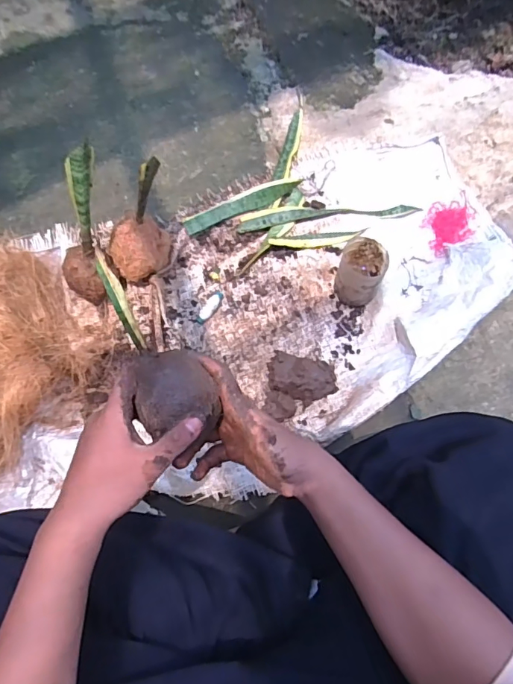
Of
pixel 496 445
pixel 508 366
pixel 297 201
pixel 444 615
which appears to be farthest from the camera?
pixel 297 201

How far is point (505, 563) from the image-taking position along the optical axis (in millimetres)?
402

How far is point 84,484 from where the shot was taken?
356 millimetres

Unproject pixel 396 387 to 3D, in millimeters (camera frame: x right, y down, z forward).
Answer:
(196, 64, 641)

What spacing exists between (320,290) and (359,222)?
0.136 metres

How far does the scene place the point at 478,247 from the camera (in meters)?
0.695

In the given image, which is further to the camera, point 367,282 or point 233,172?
point 233,172

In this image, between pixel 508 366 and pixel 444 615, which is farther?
pixel 508 366

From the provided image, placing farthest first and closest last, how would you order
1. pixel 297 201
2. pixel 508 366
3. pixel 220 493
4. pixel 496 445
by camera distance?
1. pixel 297 201
2. pixel 508 366
3. pixel 220 493
4. pixel 496 445

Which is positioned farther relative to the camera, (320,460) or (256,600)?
(256,600)

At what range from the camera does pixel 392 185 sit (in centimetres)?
78.0

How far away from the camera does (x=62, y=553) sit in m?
0.327

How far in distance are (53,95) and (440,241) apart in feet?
2.533

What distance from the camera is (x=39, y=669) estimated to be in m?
0.294

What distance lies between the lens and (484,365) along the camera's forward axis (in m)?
0.699

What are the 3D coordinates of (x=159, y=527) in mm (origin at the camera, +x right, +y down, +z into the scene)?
(-106, 202, 501)

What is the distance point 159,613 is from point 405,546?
247mm

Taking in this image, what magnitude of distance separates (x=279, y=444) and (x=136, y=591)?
0.721 feet

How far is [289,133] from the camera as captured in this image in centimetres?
83.7

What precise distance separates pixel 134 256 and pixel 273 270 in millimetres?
222

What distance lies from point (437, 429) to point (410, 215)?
428mm

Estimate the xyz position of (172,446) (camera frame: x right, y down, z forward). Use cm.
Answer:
(-6.8, 8.5, 37.2)

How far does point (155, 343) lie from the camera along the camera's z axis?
70.9 centimetres
